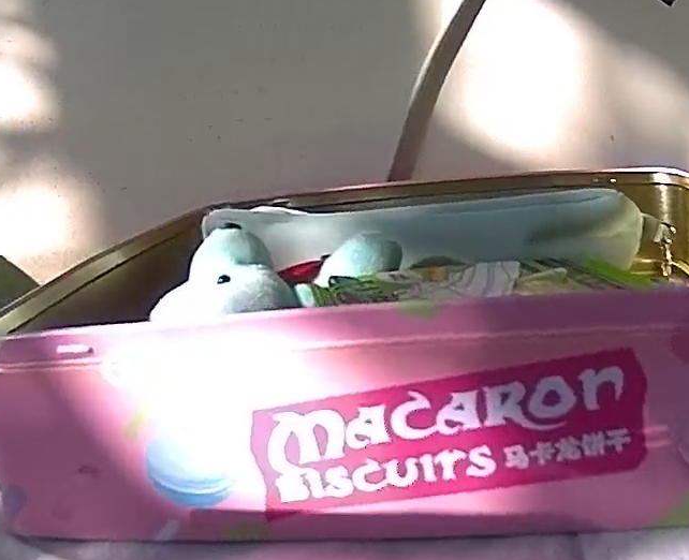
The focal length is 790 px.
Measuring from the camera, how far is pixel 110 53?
1.731 ft

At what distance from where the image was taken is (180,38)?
52.5 cm

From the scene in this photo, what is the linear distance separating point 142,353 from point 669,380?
0.470 feet

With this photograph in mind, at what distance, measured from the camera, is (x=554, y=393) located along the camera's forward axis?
0.204 m

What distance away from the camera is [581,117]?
534 mm

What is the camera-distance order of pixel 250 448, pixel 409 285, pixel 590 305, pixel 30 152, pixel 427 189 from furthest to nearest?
1. pixel 30 152
2. pixel 427 189
3. pixel 409 285
4. pixel 250 448
5. pixel 590 305

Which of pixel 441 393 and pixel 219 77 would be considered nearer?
pixel 441 393

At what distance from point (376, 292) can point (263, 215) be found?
0.350ft

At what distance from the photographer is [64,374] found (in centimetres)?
22.2

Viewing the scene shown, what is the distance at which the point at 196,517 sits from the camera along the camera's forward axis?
0.228 metres

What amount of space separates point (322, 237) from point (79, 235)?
26.6 cm

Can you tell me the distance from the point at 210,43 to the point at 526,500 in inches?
16.10

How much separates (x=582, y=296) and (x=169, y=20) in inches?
16.24

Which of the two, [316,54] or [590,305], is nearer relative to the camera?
[590,305]

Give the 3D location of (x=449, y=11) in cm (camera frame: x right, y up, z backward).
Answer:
(7.1, 18.3, -51.8)

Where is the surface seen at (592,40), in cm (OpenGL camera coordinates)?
(17.1, 17.0, -52.1)

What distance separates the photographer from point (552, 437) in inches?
8.15

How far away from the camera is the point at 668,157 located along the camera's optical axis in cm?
53.9

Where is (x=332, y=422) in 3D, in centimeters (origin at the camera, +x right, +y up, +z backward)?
(-0.3, -3.8, -21.4)

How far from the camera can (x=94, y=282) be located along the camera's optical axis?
0.342m

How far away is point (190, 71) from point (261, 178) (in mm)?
90

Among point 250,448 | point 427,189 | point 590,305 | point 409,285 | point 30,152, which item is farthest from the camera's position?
point 30,152

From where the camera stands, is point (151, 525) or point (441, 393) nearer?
point (441, 393)
